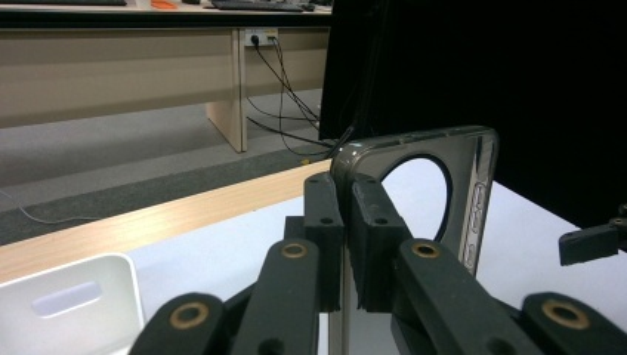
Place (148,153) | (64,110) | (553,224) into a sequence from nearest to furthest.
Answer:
1. (553,224)
2. (64,110)
3. (148,153)

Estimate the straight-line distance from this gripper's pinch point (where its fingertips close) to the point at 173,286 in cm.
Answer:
28.7

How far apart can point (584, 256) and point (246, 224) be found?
13.47 inches

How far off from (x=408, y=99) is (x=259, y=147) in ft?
3.153

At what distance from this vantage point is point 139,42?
1.352m

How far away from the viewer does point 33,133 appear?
1891 millimetres

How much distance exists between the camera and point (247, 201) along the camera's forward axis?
1.616ft

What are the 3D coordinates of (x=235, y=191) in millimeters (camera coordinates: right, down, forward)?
(-123, 22, 511)

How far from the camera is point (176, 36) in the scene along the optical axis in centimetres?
141.0

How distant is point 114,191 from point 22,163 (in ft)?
1.911

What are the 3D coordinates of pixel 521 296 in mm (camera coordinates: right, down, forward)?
(234, 134, 358)

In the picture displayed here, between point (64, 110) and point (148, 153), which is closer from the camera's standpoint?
point (64, 110)

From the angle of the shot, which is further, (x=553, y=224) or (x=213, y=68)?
(x=213, y=68)

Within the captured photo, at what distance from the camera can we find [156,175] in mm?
1652

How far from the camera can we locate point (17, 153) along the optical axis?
171.7 cm

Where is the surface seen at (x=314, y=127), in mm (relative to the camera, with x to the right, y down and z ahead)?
(8, -343, 2212)

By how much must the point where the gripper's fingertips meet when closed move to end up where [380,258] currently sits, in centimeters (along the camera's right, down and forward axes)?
(0.6, 1.1, -3.9)

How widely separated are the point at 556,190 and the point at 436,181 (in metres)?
0.726

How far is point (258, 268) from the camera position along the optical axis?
1.187 feet

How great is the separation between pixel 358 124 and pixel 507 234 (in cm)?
118.6

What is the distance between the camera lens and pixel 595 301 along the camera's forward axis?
35.8 centimetres

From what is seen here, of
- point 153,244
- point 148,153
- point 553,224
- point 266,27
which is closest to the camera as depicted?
point 153,244

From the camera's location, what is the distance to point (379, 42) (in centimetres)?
134.3

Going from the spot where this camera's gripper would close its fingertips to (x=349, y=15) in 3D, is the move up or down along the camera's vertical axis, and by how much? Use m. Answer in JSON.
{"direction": "up", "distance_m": 0.679}

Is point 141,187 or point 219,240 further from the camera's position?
point 141,187

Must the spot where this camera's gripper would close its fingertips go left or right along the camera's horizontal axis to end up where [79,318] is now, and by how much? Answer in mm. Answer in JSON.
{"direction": "left", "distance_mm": 191}

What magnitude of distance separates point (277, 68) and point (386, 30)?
0.616 metres
